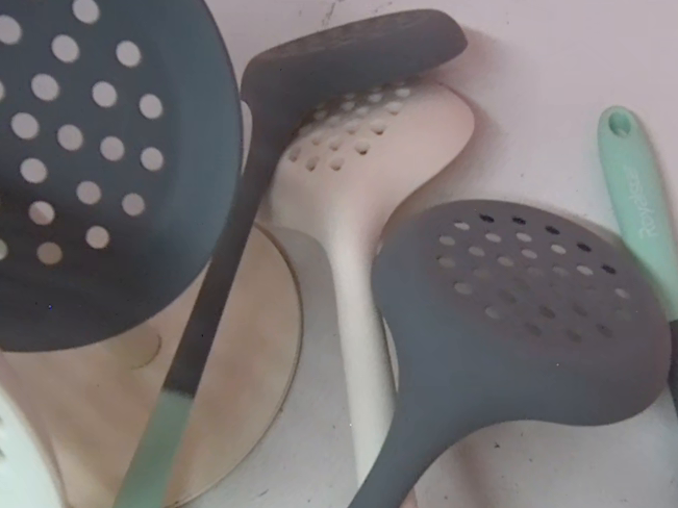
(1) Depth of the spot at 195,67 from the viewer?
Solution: 19.5cm.
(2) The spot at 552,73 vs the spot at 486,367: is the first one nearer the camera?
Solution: No.
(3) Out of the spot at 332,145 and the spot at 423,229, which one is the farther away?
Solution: The spot at 332,145.
